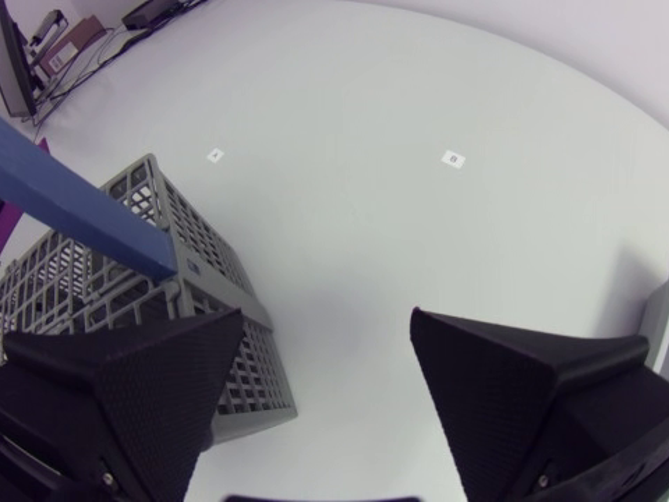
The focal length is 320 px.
In this photo, of the surface at (533, 155) and the surface at (482, 101), the more distant one is the surface at (482, 101).
The distance between the lens and the surface at (371, 354) is 20.1 centimetres.
In this image, the depth of the surface at (434, 208) is roughly 23.6 centimetres.
